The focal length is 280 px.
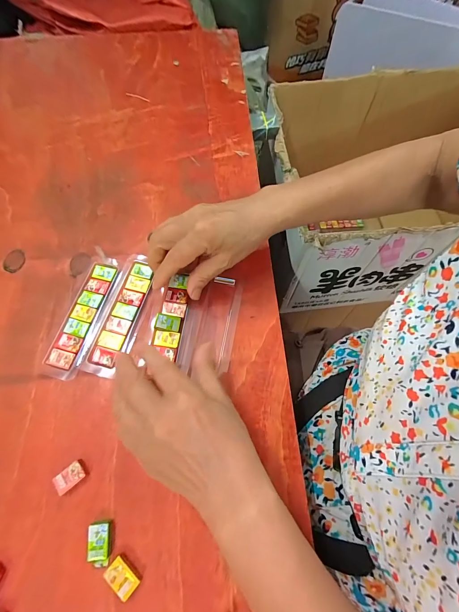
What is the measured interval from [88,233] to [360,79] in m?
0.596

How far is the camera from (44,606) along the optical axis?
22.0 cm

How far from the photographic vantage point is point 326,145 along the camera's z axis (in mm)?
648

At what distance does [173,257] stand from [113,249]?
0.399 feet

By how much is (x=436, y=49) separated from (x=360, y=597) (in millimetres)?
1155

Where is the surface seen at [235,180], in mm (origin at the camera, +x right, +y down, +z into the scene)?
(8, -172, 387)

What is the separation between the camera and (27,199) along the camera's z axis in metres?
0.367

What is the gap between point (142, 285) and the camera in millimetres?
317

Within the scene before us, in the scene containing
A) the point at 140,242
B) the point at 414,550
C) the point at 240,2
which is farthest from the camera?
the point at 240,2

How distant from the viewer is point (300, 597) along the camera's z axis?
6.52 inches

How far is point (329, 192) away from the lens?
283mm

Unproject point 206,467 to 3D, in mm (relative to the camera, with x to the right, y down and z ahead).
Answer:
(-16, 110, 191)

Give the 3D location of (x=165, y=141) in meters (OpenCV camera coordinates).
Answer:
(-0.094, -0.240, 0.411)

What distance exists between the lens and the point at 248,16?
963mm

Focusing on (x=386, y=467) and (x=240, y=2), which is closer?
(x=386, y=467)

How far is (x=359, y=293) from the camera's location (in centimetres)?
62.2

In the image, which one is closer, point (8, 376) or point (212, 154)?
point (8, 376)

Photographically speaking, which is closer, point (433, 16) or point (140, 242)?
point (140, 242)

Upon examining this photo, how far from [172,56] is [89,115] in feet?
0.600

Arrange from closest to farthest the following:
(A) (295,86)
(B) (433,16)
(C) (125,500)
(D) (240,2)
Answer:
(C) (125,500) < (A) (295,86) < (B) (433,16) < (D) (240,2)

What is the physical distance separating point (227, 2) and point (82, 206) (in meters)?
1.056

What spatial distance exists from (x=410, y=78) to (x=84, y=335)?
0.753m

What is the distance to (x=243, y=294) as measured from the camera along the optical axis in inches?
12.58
